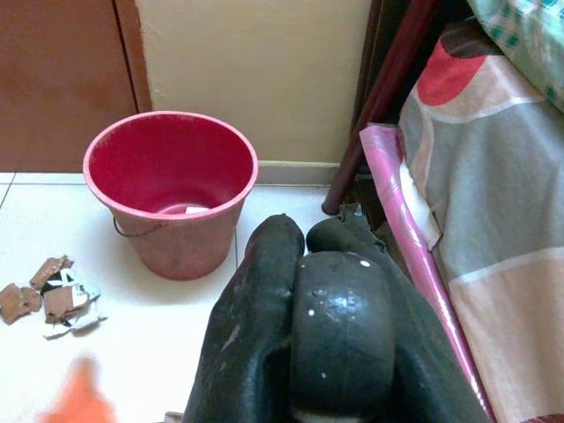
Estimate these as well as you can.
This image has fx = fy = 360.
<question>Can you tell how far the spot at (409, 226) is from the camera?</question>
<answer>Approximately 57.7 cm.</answer>
<question>Can you tell how far the spot at (106, 148) is from the camera?</question>
<answer>Approximately 68.7 cm.</answer>
<question>Can you tell how far the spot at (266, 103) is from the camera?</question>
<answer>Approximately 82.1 cm.</answer>
<question>Can you tell how far the spot at (70, 180) is from the camera?</question>
<answer>Approximately 92.0 cm.</answer>
<question>Can you tell how far the spot at (3, 154) is from the camera?</question>
<answer>Approximately 86.0 cm.</answer>
<question>Can you tell how far the spot at (254, 177) is from the camera?</question>
<answer>Approximately 67.0 cm.</answer>
<question>Judging from the image, how far is the spot at (167, 291) from the spot at (266, 103)?</question>
<answer>Approximately 47.4 cm.</answer>
<question>Range to the spot at (167, 291)?</question>
<answer>Approximately 78.6 cm.</answer>
